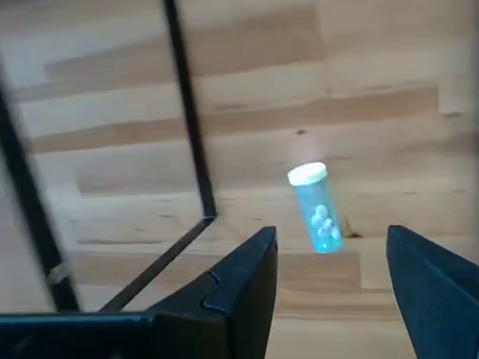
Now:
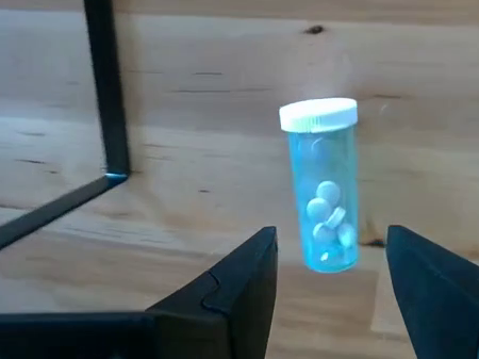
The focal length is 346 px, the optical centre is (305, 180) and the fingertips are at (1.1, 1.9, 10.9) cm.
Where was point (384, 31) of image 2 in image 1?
[334, 127]
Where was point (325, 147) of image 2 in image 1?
[315, 188]
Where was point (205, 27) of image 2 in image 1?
[247, 137]
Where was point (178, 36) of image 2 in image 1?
[234, 143]
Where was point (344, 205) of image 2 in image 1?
[330, 216]
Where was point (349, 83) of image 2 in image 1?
[322, 154]
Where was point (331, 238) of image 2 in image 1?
[327, 235]
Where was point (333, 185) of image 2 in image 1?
[323, 207]
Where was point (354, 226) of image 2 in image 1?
[337, 227]
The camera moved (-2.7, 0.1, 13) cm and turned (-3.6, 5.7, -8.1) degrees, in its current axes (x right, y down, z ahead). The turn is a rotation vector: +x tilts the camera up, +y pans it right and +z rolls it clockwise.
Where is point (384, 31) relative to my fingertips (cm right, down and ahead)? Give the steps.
Same point in image 1: (334, 127)
Lens distortion: small
Corrected for the turn = (334, 127) rotated by (3.6, -5.7, 8.1) degrees = (309, 107)
Parallax in y = 107 - 31 = 76 px
Pixels from centre = 107 - 180 = -73 px
Depth = (focal length * move down - pixels from centre * move ahead) / parallax = (346 * 0.1 - (-73) * 13) / 76 = (34.6 - (-949)) / 76 = 983.6 / 76 = 12.9 cm
Right of the camera = (x - centre x) * depth / focal length = (384 - 305) * 12.9 / 346 = 2.9 cm
Down from the camera = (y - centre y) * depth / focal length = (31 - 180) * 12.9 / 346 = -5.6 cm
From the fingertips = (right, down, depth) - fingertips = (2.9, -5.6, 12.9) - (1.1, 1.9, 10.9) = (1.8, -7.5, 2.0) cm
Between the fingers? no
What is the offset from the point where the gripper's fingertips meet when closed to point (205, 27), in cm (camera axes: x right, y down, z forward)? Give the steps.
Same point in image 1: (247, 137)
Lens distortion: small
Corrected for the turn = (247, 137) rotated by (3.6, -5.7, 8.1) degrees = (219, 103)
Parallax in y = 103 - 27 = 76 px
Pixels from centre = 103 - 180 = -77 px
Depth = (focal length * move down - pixels from centre * move ahead) / parallax = (346 * 0.1 - (-77) * 13) / 76 = (34.6 - (-1001)) / 76 = 1035.6 / 76 = 13.6 cm
Right of the camera = (x - centre x) * depth / focal length = (205 - 305) * 13.6 / 346 = -3.9 cm
Down from the camera = (y - centre y) * depth / focal length = (27 - 180) * 13.6 / 346 = -6.0 cm
From the fingertips = (right, down, depth) - fingertips = (-3.9, -6.0, 13.6) - (1.1, 1.9, 10.9) = (-5.0, -7.9, 2.7) cm
Between the fingers? no
